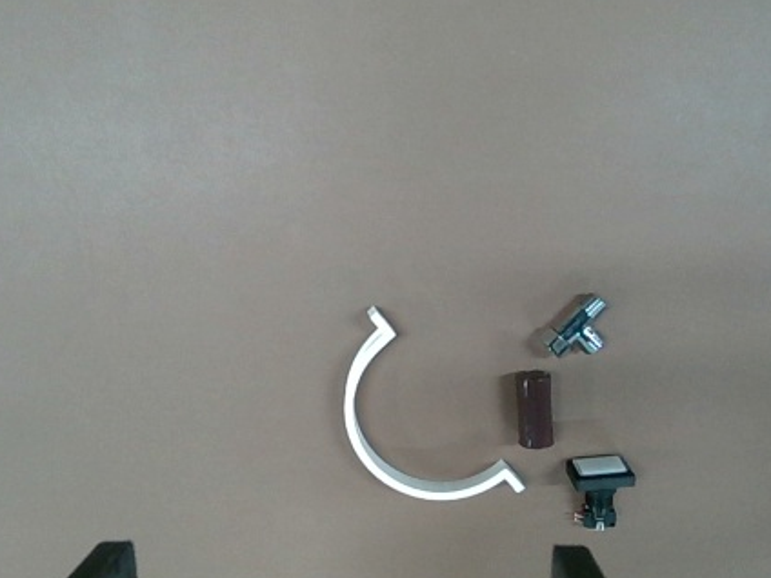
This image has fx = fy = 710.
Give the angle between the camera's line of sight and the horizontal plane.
83 deg
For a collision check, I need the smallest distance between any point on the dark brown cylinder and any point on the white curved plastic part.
2.1cm
